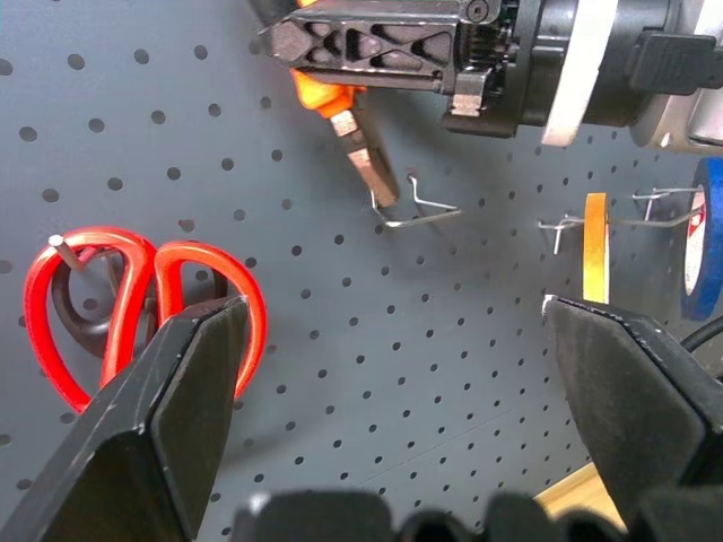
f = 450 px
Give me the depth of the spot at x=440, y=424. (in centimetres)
~34.1 centimetres
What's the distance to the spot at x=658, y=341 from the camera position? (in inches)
~3.0 inches
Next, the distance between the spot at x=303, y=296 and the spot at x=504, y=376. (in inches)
~7.6 inches
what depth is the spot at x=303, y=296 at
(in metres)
~0.261 metres
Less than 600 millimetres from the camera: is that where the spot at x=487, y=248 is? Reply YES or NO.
YES
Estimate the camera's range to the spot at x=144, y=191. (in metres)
~0.215 metres
